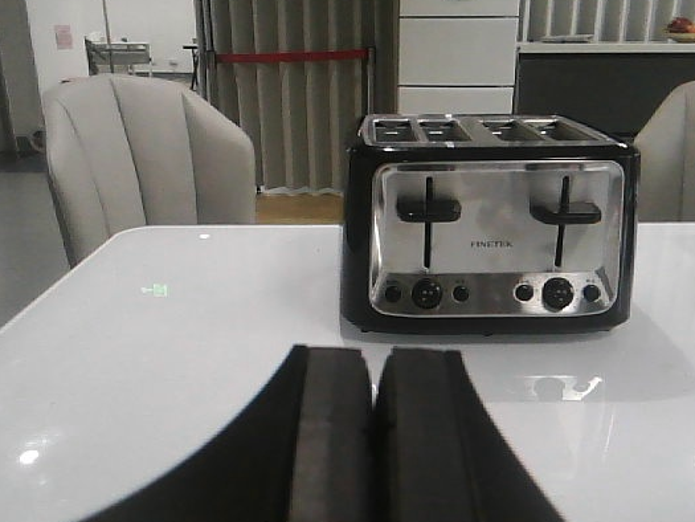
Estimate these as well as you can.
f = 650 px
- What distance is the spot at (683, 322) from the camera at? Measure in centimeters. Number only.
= 61.6
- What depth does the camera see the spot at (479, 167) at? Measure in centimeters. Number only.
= 53.4
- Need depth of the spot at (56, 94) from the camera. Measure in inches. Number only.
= 54.8
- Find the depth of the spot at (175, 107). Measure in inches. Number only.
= 62.2
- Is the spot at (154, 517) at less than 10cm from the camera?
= Yes.
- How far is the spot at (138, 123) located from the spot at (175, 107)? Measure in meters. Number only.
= 0.108
